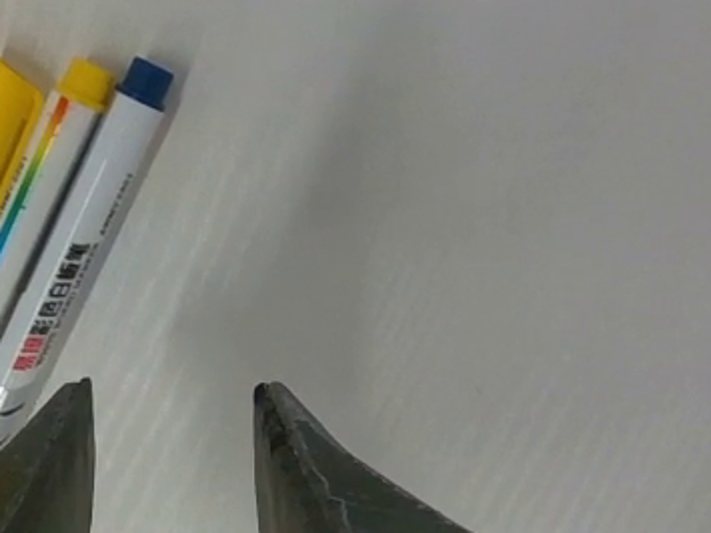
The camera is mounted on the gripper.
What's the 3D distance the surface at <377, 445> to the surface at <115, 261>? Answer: Estimated: 6.9cm.
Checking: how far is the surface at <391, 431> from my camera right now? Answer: The surface at <391, 431> sits about 18.9cm away.
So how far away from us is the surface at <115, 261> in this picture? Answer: It's 17.6cm away.
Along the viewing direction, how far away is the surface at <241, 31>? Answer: 17.2cm or so.
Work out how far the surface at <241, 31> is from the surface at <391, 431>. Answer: Straight line: 8.9cm.
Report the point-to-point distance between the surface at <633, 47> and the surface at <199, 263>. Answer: I'd say 9.4cm.
